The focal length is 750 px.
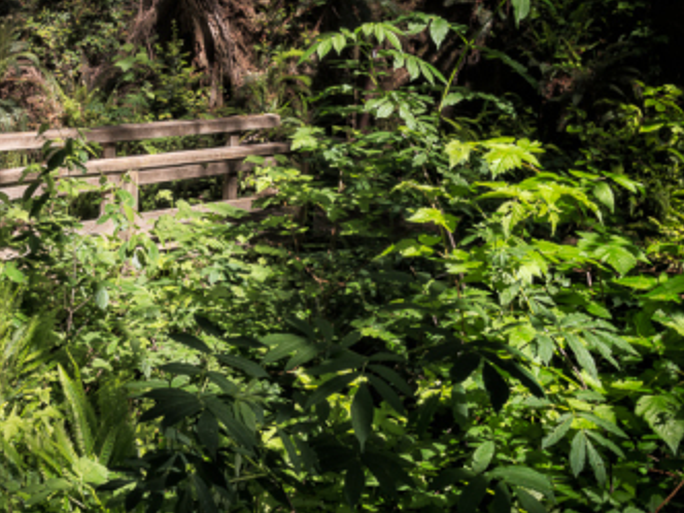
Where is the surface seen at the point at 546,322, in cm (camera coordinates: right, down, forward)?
(66, 22, 270)

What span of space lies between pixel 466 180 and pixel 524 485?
2.19 m

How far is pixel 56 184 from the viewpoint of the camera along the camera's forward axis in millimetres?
4927

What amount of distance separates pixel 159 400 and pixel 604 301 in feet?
9.17

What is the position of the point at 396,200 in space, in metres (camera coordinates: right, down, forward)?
(0.28, -0.31, 4.44)

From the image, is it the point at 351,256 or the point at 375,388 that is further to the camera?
the point at 351,256

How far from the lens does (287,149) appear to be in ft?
27.2

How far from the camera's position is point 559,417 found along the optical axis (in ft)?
9.05

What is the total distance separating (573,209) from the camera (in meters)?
3.38

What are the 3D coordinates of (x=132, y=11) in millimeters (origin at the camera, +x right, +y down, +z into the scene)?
(-3542, -4171, 12451)

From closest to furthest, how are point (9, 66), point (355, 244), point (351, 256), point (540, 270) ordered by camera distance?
point (540, 270) < point (351, 256) < point (355, 244) < point (9, 66)

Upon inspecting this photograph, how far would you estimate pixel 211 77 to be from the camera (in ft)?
37.8

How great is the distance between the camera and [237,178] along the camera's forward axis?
28.5 feet

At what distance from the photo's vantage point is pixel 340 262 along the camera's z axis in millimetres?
4583

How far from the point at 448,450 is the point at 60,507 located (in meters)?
1.89

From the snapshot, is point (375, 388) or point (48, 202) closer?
point (375, 388)

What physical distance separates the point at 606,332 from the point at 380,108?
1527 millimetres

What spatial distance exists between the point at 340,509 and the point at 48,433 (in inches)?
71.9

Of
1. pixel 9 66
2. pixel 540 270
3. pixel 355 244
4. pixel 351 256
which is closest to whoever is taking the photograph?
pixel 540 270

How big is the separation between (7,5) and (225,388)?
1226 centimetres

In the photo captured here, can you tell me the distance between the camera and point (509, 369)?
74.2 inches

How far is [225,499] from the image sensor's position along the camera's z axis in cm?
216

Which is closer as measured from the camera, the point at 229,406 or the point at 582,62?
the point at 229,406
